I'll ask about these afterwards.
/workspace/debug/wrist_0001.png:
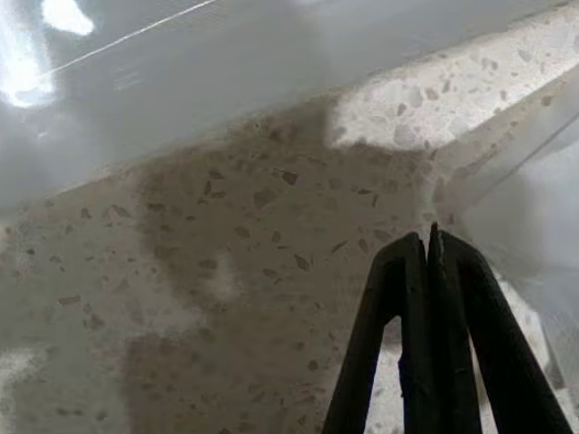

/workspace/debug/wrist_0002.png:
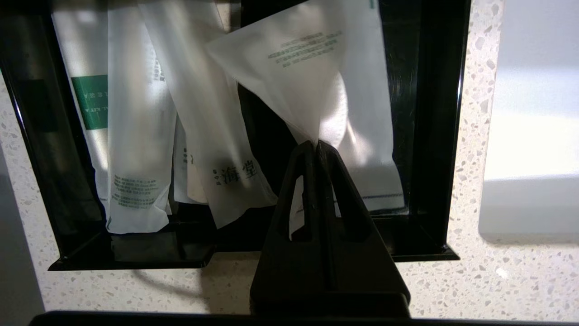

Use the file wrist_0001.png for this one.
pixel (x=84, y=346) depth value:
18.3 cm
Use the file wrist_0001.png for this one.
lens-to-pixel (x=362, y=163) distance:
17.8 cm
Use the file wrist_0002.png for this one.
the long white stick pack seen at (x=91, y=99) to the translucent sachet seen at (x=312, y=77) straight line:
11.8 cm
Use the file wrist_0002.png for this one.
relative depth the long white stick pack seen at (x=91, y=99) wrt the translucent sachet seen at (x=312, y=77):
2.8 cm
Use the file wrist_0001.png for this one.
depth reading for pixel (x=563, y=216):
17.3 cm
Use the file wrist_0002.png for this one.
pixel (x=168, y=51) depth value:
14.3 cm
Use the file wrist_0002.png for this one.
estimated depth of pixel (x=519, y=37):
17.1 cm
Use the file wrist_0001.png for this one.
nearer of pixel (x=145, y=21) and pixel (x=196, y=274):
pixel (x=196, y=274)
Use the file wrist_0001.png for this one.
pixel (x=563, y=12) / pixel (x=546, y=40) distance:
0.8 cm
